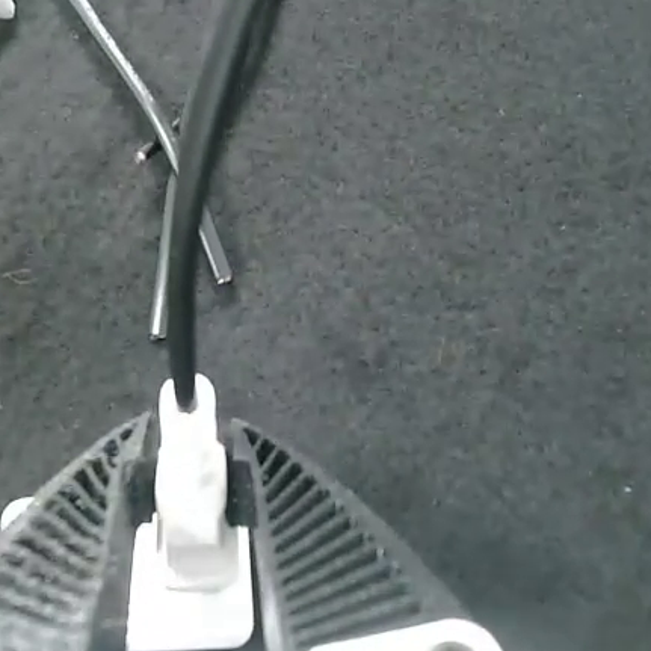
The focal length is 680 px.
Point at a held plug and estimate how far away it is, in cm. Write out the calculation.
Position in the image: (186, 490)
Edge pixels: (155, 487), (227, 481)
Size in pixels = sqrt((227 - 155)^2 + (487 - 481)^2) = 72 px
Real size ≈ 1.3 cm
Distance = focal length * real size / size in pixels = 680 * 1.3 / 72 = 12.3 cm
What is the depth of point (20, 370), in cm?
16.5
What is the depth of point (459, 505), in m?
0.149
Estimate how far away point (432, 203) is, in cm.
17.4
